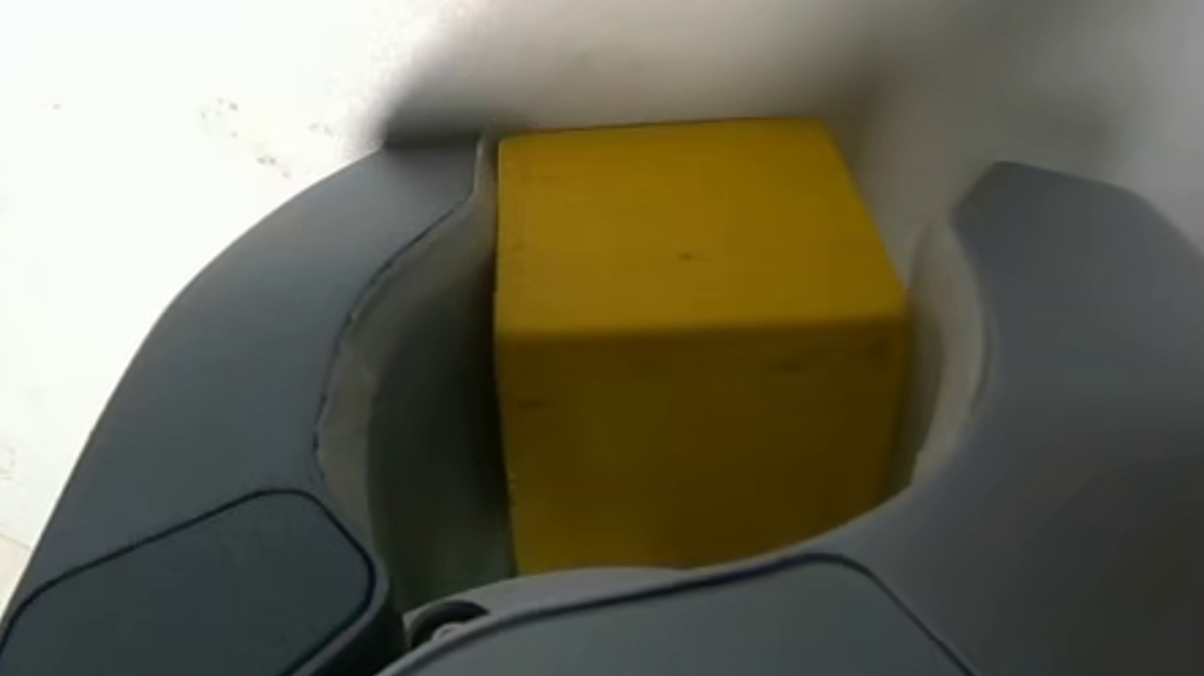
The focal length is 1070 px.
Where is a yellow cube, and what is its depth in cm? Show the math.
Pixel: (695, 344)
Endpoints: (493, 354), (910, 333)
Size in the image = sqrt((910 - 493)^2 + (354 - 333)^2) = 418 px
Actual size ≈ 3.9 cm
Depth = focal length * actual size / size in the image = 1070 * 3.9 / 418 = 10.0 cm
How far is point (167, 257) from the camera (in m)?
0.146
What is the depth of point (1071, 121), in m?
0.131
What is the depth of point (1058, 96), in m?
0.129
